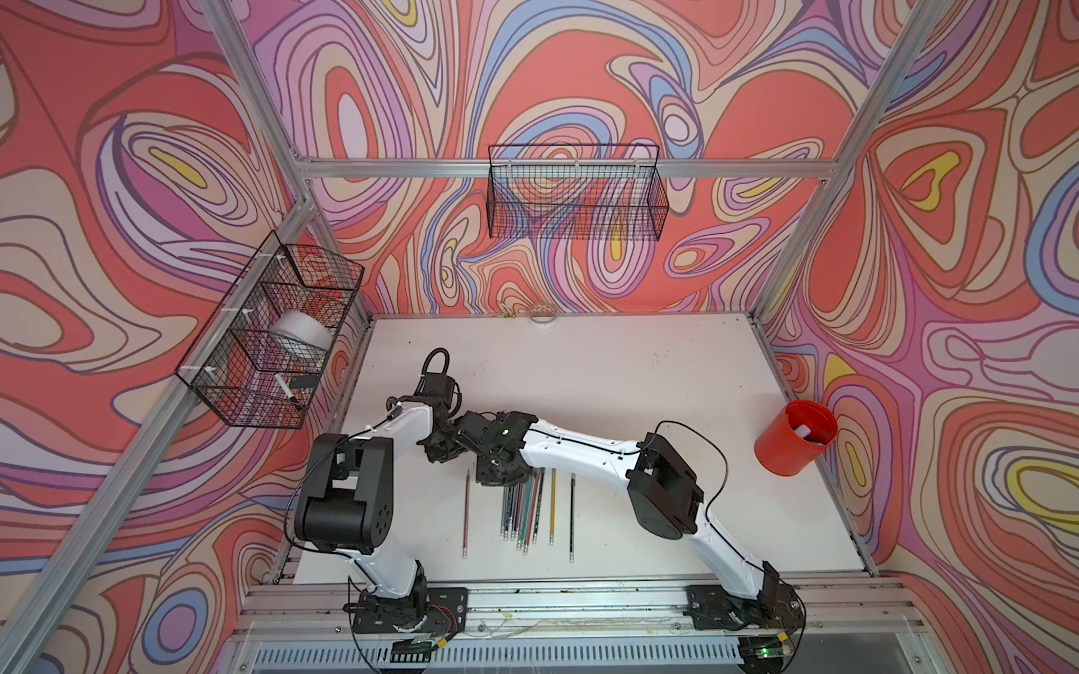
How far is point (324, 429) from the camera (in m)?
1.043
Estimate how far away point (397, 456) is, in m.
0.571
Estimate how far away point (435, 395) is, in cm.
78.3
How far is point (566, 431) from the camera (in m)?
0.622
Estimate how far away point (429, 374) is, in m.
0.805
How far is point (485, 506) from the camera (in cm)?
87.4
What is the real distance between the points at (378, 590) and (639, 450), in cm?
43.4
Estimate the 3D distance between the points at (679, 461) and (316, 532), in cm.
46.7
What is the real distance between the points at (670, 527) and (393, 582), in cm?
40.5
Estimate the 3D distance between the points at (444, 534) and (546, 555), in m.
0.213
